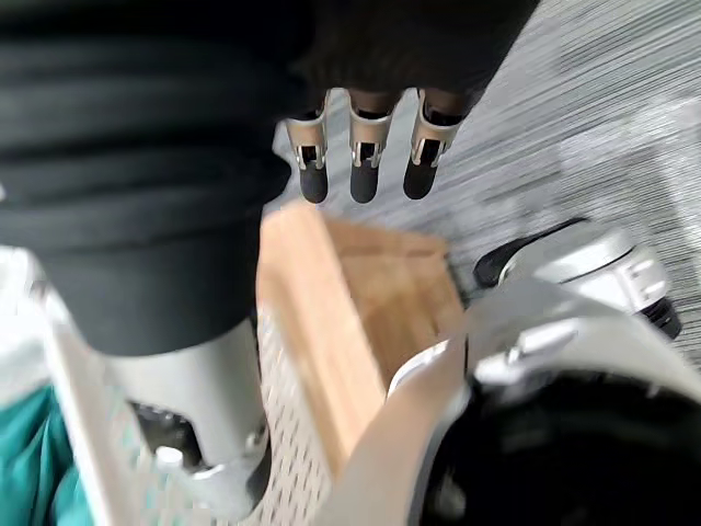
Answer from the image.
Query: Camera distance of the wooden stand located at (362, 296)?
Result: approx. 0.253 m
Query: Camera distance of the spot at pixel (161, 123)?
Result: approx. 0.042 m
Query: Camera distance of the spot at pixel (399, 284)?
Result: approx. 0.336 m
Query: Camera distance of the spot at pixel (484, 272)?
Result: approx. 0.606 m
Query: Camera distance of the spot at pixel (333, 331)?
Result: approx. 0.235 m
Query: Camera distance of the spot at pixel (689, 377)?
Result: approx. 0.101 m
